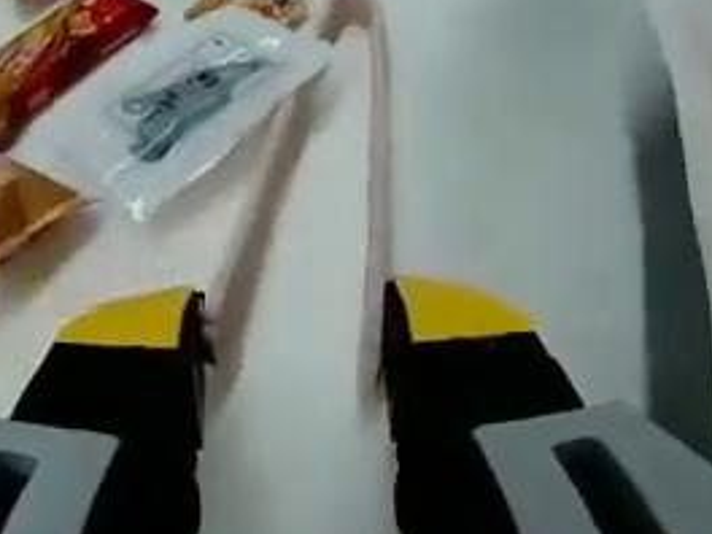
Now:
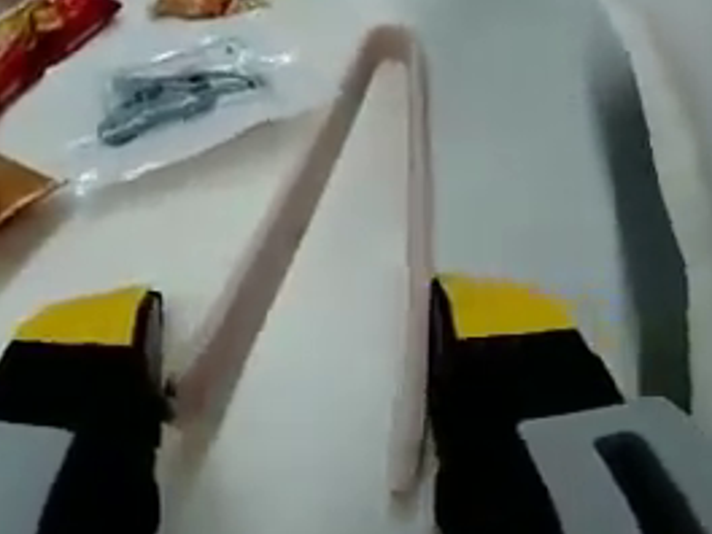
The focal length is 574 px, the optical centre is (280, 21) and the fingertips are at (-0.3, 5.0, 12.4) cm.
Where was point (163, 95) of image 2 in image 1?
[198, 107]
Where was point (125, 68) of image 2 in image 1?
[161, 78]
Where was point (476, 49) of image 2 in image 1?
[514, 59]
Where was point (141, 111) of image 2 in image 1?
[175, 124]
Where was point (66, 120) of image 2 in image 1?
[97, 131]
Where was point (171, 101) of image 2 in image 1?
[206, 113]
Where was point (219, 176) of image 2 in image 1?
[248, 191]
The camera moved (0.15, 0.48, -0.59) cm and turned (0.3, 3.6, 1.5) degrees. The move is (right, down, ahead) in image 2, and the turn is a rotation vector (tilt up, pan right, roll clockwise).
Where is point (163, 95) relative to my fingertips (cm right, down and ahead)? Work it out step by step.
In image 1: (198, 107)
Lens distortion: small
Without the rotation = (198, 107) rotated by (-0.3, -3.6, -1.5) degrees = (163, 114)
Shift in y = 114 - 95 = 19 px
Pixels from centre = 114 - 21 = 93 px
Depth = (focal length * move down - pixels from centre * move ahead) / shift = (574 * 0.48 - 93 * (-0.59)) / 19 = (275.52 - (-54.87)) / 19 = 330.39 / 19 = 17.4 cm
Right of the camera = (x - centre x) * depth / focal length = (163 - 280) * 17.4 / 574 = -3.5 cm
Down from the camera = (y - centre y) * depth / focal length = (95 - 21) * 17.4 / 574 = 2.2 cm
Offset = (right, down, depth) - fingertips = (-3.5, 2.2, 17.4) - (-0.3, 5.0, 12.4) = (-3.2, -2.8, 5.0) cm
Between the fingers? no
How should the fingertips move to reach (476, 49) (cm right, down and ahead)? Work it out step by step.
In image 1: (514, 59)
Lens distortion: too large to triangulate
Estimated depth: about 19.6 cm
Right of the camera: about 7.0 cm
Down from the camera: about 1.0 cm
Offset = (right, down, depth) - fingertips = (7.0, 1.0, 19.6) - (-0.3, 5.0, 12.4) = (7.3, -4.0, 7.2) cm
Between the fingers? no
